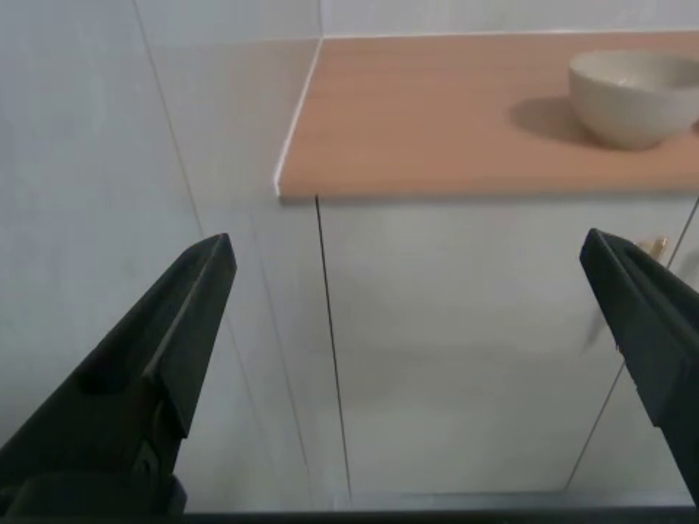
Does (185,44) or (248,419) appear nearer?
(185,44)

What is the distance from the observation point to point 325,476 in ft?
2.60

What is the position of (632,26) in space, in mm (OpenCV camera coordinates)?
(534, -444, 863)

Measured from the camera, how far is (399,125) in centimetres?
52.2

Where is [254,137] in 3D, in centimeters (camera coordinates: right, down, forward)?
(-7.3, -9.7, 37.5)

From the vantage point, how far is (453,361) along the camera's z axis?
61.0 cm

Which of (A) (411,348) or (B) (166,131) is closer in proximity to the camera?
(B) (166,131)

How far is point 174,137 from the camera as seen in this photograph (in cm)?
23.6

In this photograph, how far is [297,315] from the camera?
53.5cm

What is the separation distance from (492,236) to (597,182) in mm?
110

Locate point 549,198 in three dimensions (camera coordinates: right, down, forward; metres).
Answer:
(0.195, -0.062, 0.452)

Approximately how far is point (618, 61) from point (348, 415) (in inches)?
22.20

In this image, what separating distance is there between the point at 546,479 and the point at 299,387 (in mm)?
554

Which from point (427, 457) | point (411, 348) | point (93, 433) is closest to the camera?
point (93, 433)

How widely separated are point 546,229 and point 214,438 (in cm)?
36.6

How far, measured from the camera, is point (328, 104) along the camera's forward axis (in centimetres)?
58.5

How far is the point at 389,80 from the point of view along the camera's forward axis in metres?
0.66

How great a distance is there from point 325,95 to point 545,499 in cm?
82.0

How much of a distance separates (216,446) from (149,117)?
0.20m

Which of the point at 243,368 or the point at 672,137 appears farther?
the point at 672,137

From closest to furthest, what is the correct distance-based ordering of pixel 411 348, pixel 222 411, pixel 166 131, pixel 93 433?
pixel 93 433
pixel 166 131
pixel 222 411
pixel 411 348

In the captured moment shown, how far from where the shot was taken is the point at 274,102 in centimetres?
44.5

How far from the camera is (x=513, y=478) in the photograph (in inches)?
32.35
